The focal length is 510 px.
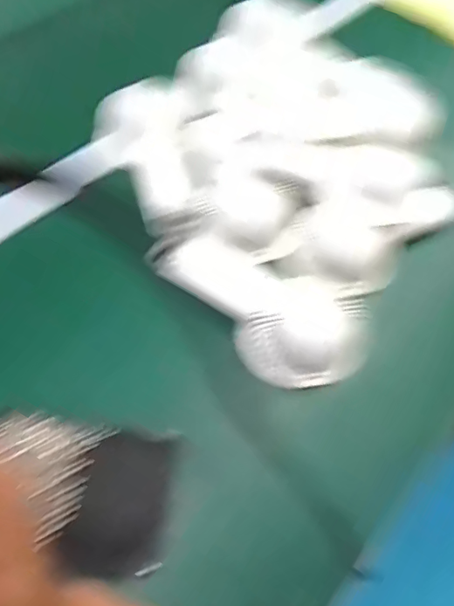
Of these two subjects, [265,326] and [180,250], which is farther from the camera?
[180,250]

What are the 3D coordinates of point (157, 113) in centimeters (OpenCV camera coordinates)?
(-7.0, -19.3, 51.4)

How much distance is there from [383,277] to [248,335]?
0.513 ft

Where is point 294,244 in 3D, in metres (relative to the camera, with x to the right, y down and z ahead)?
(0.062, -0.053, 0.465)

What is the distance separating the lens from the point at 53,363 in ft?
1.950

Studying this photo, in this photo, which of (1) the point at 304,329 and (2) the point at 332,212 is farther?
(2) the point at 332,212

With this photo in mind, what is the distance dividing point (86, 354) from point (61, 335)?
4.7cm

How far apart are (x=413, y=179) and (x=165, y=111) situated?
0.831 ft

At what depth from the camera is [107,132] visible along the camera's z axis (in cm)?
49.3

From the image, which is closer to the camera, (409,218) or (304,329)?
(304,329)

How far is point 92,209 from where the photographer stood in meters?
0.481

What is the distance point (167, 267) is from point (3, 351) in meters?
0.225

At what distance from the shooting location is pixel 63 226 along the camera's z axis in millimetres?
473

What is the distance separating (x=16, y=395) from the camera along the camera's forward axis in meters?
0.589

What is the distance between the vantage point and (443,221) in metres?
0.483

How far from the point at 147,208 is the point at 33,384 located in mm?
267

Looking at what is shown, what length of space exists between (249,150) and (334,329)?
0.184 metres

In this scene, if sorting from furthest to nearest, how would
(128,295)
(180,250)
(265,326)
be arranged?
(128,295) > (180,250) > (265,326)

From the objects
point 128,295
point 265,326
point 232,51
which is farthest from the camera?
point 128,295

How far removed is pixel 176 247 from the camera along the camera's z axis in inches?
17.66

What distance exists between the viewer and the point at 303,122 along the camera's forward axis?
1.585ft

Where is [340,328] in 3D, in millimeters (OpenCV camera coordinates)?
(92, 21, 417)

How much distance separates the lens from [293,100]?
1.635 ft
